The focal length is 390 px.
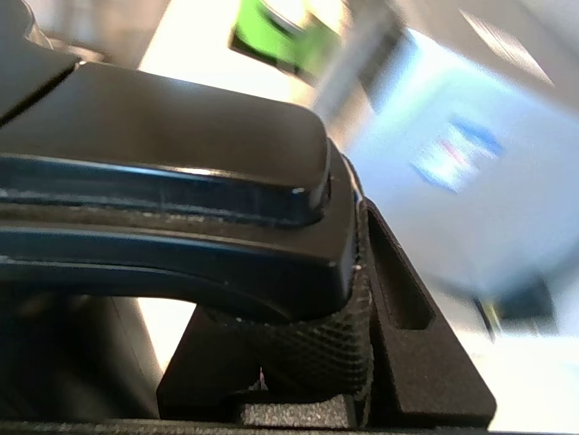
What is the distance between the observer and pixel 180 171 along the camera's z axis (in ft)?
0.167

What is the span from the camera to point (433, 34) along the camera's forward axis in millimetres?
309

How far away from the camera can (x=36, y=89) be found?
0.192 feet

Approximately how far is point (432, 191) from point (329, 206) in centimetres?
37.8

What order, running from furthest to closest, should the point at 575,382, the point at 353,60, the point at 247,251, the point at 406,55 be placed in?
the point at 575,382 → the point at 353,60 → the point at 406,55 → the point at 247,251

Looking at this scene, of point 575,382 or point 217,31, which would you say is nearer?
point 575,382

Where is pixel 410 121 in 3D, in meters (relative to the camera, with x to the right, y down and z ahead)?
(0.103, -0.082, 0.336)

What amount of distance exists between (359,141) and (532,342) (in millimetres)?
406

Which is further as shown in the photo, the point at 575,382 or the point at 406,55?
the point at 575,382

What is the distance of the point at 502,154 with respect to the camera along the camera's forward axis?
37.9cm

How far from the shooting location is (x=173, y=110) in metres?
0.063

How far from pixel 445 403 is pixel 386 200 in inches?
14.07

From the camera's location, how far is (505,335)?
56.4 centimetres

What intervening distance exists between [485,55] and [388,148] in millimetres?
109

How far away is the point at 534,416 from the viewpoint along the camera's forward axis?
500mm

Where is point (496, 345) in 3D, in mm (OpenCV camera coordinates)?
(291, 180, 555)

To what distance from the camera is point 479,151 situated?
372mm

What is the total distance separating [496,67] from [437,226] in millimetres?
190

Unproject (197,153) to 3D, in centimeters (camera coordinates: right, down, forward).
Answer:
(-1.3, -0.9, 5.5)

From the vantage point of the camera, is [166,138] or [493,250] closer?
[166,138]

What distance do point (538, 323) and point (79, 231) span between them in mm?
633

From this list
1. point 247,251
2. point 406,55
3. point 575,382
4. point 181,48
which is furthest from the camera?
point 181,48

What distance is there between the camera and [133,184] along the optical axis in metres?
0.050
